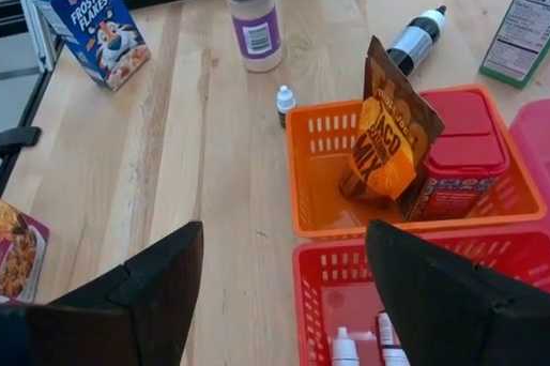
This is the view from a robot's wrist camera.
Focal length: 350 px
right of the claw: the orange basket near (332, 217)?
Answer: Yes
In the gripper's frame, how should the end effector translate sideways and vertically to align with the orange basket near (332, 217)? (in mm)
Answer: 56 mm right, 78 mm down
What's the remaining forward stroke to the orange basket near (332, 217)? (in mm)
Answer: 162 mm
